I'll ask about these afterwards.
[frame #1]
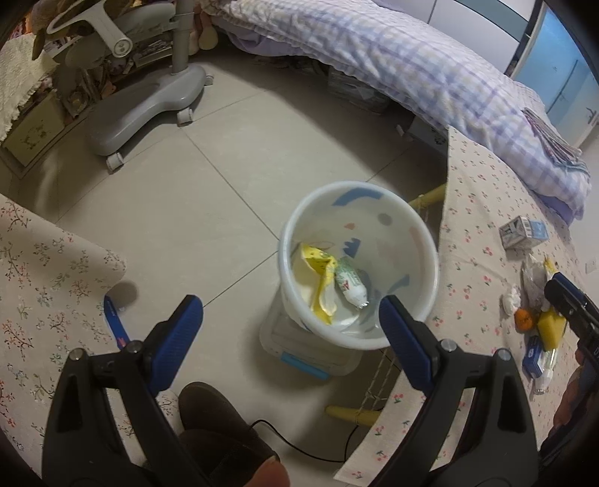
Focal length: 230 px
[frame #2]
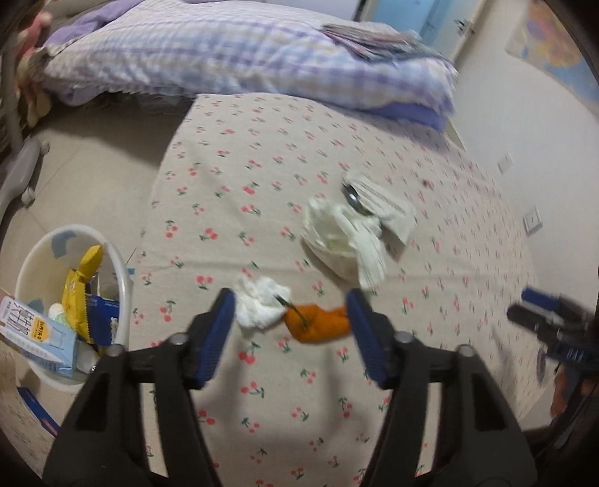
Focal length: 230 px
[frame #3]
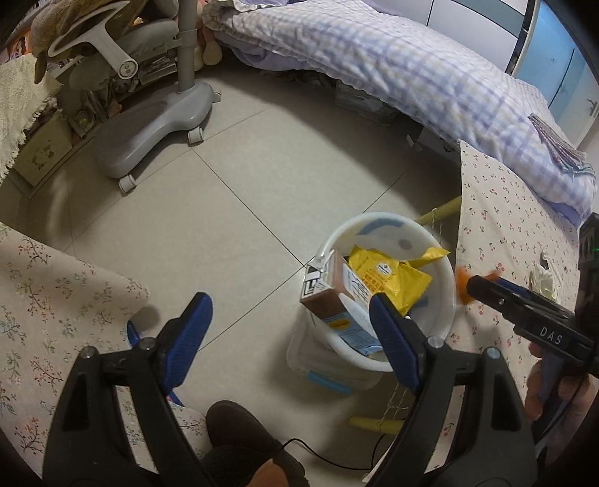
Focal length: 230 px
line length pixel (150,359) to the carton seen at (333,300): 13.4cm
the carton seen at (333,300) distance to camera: 16.8cm
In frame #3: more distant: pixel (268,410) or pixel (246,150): Pixel (246,150)
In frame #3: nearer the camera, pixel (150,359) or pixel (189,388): Pixel (150,359)
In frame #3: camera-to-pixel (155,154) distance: 73.6cm
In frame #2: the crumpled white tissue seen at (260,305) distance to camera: 15.9cm
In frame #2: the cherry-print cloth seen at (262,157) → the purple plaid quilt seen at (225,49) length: 32.4cm
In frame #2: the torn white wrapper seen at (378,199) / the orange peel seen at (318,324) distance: 14.4cm
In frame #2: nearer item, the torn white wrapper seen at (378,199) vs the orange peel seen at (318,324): The orange peel
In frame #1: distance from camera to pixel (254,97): 80.6cm
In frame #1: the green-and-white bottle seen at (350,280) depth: 35.9cm
